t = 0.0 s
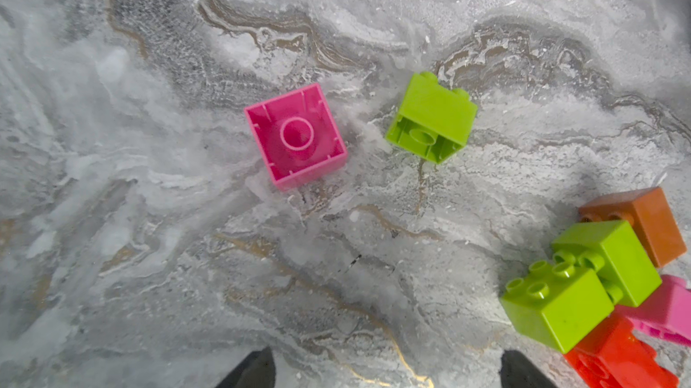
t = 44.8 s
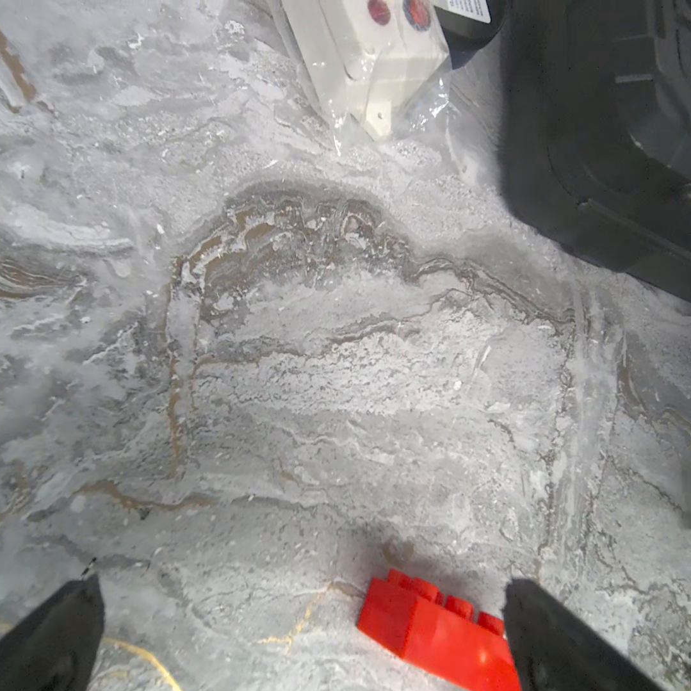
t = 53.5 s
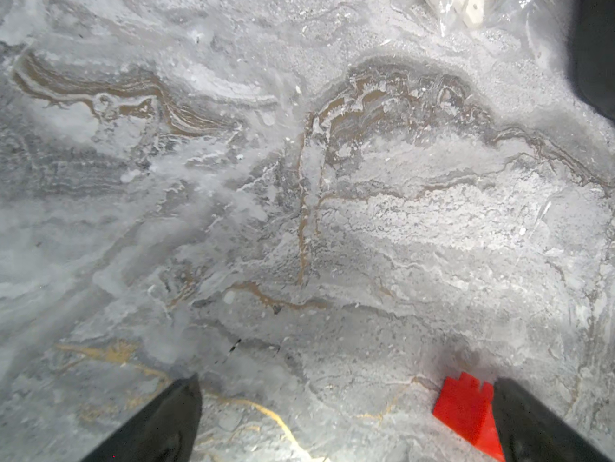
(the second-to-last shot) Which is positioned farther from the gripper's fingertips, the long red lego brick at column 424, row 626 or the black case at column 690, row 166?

the black case

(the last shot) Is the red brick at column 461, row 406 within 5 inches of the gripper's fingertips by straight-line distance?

yes

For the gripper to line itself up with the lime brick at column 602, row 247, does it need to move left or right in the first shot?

right

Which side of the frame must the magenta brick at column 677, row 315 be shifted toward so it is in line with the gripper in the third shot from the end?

left

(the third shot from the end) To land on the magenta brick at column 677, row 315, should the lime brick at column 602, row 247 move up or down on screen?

down

